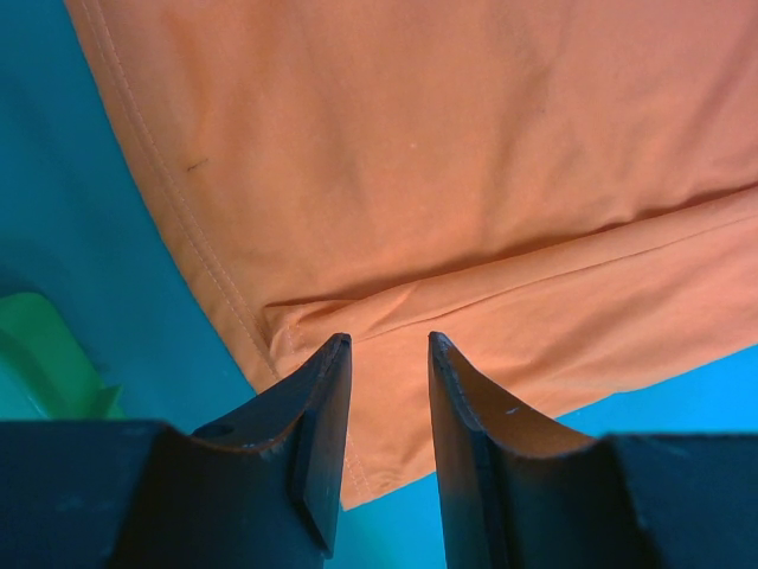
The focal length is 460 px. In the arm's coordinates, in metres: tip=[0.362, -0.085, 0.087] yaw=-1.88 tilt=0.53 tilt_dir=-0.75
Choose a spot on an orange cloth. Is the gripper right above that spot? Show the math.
Orange cloth: at (519, 178)
Where the gripper would land: (354, 272)
Offset right in the image ≈ 0.076 m
Offset up in the image ≈ 0.038 m
Image right, in the arm's axes = (cos(yaw), sin(yaw)) = (cos(-1.88), sin(-1.88)) = (-0.304, -0.953)
Image up, in the arm's axes = (-sin(yaw), cos(yaw)) = (0.953, -0.304)
Move = offset right * image right + offset up * image up = 0.076 * (-0.304, -0.953) + 0.038 * (0.953, -0.304) = (0.013, -0.084) m
Target = tip + move = (0.362, -0.085) + (0.013, -0.084) = (0.375, -0.169) m
Length of the move = sqrt(0.013^2 + (-0.084)^2) = 0.085 m
Lined up (within 0.02 m)? 0.085 >= 0.02, so no
